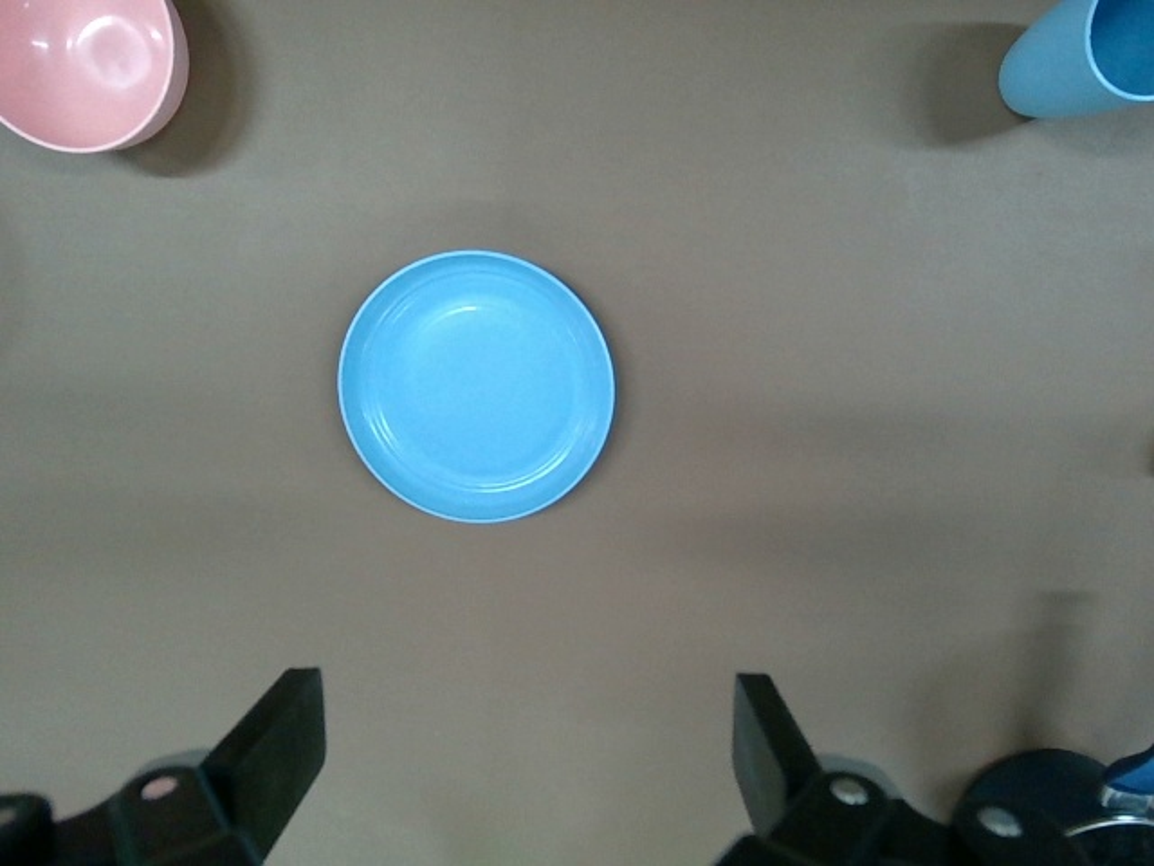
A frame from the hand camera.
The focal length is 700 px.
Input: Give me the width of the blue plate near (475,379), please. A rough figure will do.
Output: 20 centimeters
